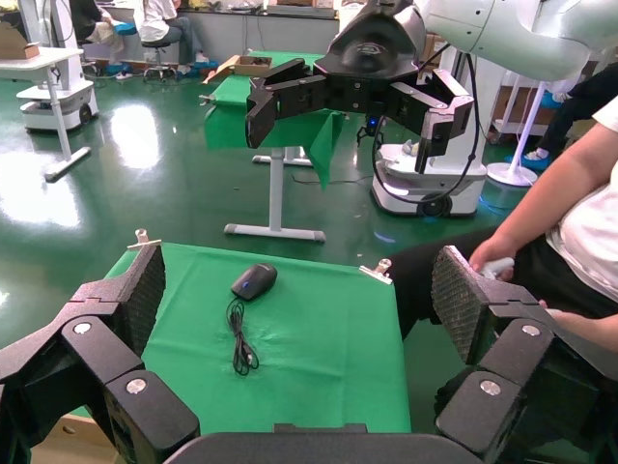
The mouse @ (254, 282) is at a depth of 0.81 meters.
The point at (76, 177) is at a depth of 2.72 meters.
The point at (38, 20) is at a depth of 3.12 meters.
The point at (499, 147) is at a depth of 3.66 meters.
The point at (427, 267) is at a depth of 0.88 meters.
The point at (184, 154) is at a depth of 3.19 meters.
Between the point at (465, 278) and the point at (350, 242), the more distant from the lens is the point at (350, 242).
